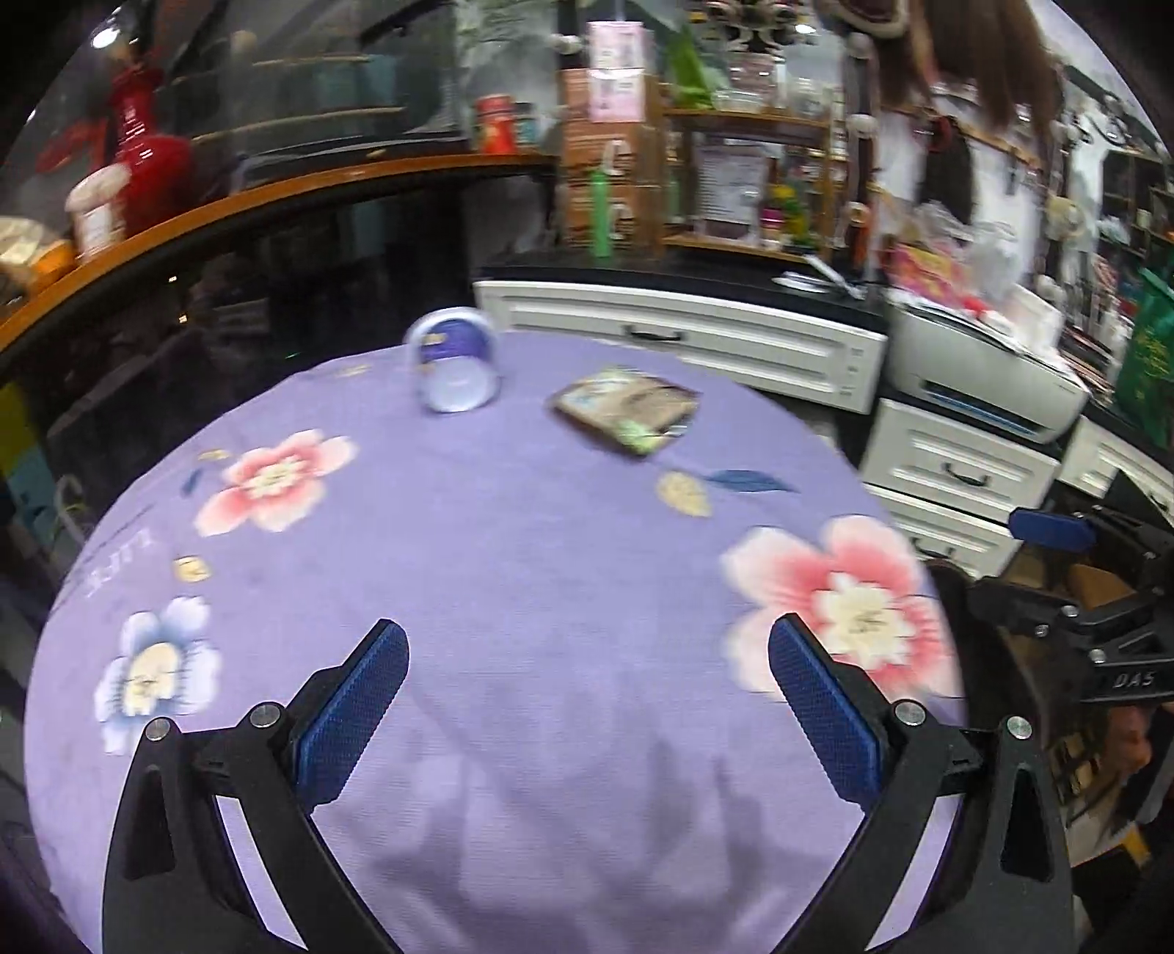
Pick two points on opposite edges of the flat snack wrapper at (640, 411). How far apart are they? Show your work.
Actual span ≈ 9.8 cm
Opposite edges: (578, 380), (682, 432)
Span in the image = √((682 - 578)² + (432 - 380)²) = 116 px
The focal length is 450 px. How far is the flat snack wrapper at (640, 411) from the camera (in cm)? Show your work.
Distance from the camera = focal length · actual span / span in the image = 450 · 9.8 / 116 = 38.0 cm
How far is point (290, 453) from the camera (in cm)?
35.9
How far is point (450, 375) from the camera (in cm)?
37.0
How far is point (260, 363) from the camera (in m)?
1.410
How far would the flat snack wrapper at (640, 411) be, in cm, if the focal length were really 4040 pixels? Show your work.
Distance from the camera = focal length · actual span / span in the image = 4040 · 9.8 / 116 = 341.3 cm
